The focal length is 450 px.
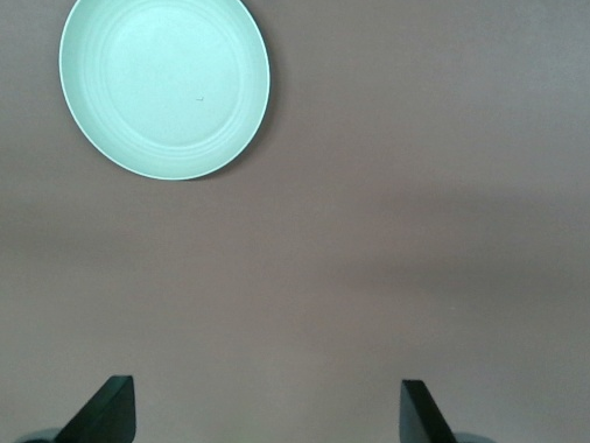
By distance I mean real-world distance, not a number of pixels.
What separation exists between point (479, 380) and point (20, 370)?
2.109 feet

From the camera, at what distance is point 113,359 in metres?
0.623

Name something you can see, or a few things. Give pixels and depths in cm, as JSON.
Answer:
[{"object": "mint plate", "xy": [164, 68], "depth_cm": 50.5}]

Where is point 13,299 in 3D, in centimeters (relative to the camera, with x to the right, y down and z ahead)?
(-37.4, 10.3, 59.8)

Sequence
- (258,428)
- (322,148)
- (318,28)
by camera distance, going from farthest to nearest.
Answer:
(258,428) > (322,148) > (318,28)

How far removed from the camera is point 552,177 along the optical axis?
538 mm

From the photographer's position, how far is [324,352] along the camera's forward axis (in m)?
0.614

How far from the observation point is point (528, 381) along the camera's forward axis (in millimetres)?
623

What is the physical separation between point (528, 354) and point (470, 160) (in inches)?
11.41

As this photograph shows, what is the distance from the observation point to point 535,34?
0.492m

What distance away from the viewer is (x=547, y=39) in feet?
1.617

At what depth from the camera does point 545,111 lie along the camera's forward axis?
0.516 m

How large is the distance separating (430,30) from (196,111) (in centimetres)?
27.7

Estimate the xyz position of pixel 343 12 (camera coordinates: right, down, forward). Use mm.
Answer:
(53, -228, 489)

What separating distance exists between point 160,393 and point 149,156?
0.338 metres

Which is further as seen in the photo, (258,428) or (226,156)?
(258,428)

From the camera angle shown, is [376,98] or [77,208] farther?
[77,208]

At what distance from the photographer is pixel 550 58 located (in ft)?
1.637
